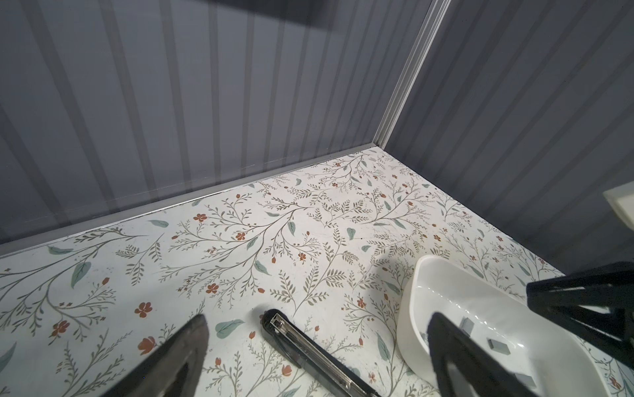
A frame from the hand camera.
Reaching the white bowl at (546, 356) means the fingers travel 34 cm right, 25 cm down and 13 cm forward.
